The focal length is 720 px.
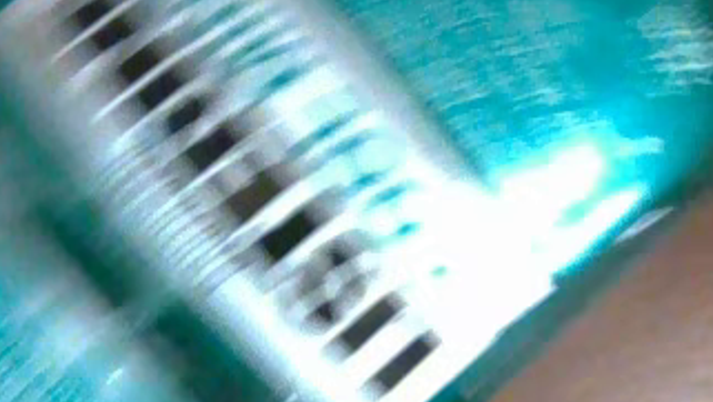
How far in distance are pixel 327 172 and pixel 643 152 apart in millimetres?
34

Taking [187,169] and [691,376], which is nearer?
[187,169]

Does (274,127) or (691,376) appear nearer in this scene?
(274,127)

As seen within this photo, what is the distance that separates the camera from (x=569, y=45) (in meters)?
0.076

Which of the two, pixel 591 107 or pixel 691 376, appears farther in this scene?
pixel 691 376

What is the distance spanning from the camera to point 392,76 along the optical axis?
7.6cm

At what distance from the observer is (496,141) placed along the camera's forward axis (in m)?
0.075

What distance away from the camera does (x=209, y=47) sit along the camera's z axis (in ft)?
0.253

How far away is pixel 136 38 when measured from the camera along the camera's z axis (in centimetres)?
7.8

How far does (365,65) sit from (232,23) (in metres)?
0.014

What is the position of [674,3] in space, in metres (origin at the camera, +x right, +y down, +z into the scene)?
(0.036, -0.022, 0.077)

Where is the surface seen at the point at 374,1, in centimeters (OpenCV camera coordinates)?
(0.2, -2.1, 7.7)

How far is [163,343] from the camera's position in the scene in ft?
0.244

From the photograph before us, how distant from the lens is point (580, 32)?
7.6 centimetres

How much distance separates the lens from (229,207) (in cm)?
7.5

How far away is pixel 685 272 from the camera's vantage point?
107 millimetres

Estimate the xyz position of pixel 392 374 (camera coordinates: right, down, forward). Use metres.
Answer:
(0.004, 0.018, 0.074)

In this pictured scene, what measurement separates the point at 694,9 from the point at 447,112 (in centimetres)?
3.1

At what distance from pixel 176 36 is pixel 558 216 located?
4.4cm

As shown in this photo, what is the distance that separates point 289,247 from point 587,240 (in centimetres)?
3.1

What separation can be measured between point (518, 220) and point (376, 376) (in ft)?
0.071
